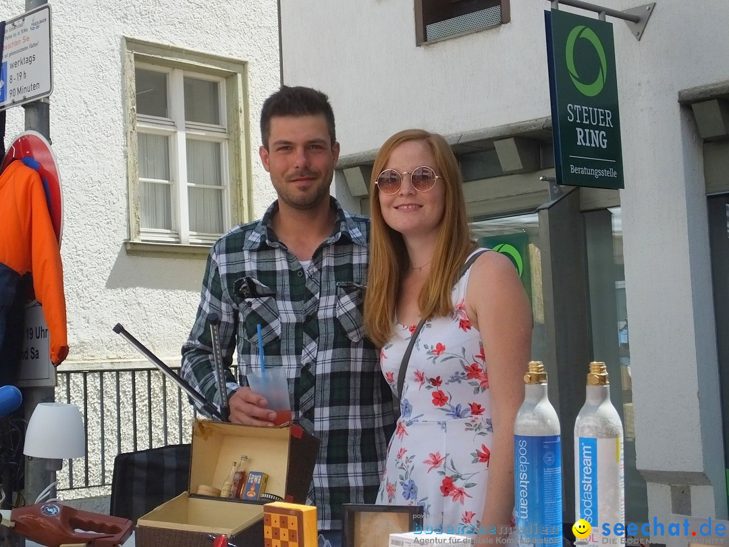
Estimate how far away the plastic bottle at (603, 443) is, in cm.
157.0
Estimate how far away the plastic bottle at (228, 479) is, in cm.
225.2
